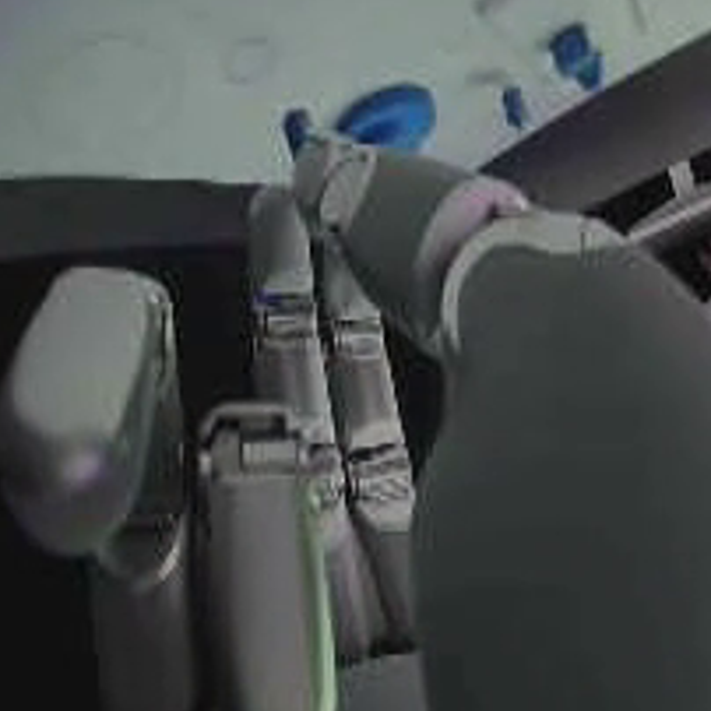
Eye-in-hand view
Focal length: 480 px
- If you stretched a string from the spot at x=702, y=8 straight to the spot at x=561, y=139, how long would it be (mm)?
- 180 millimetres
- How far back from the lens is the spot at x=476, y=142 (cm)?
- 34.1 centimetres
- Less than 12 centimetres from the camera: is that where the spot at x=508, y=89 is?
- no
